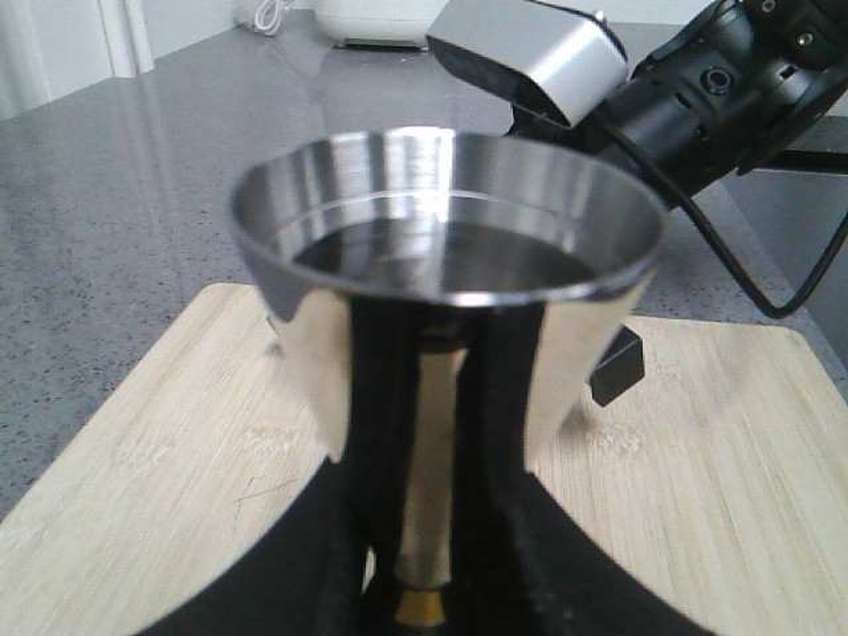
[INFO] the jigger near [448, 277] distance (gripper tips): 4.1 cm
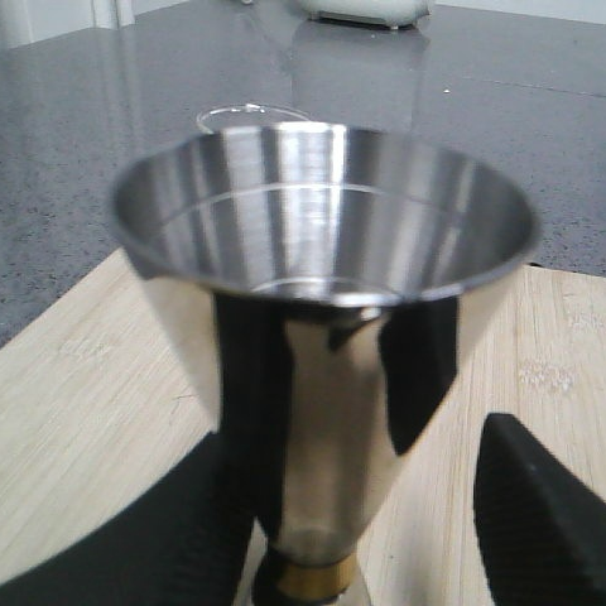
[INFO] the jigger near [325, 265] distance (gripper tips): 4.0 cm
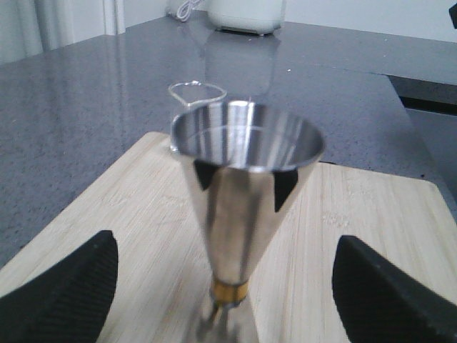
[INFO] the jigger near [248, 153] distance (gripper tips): 3.7 cm
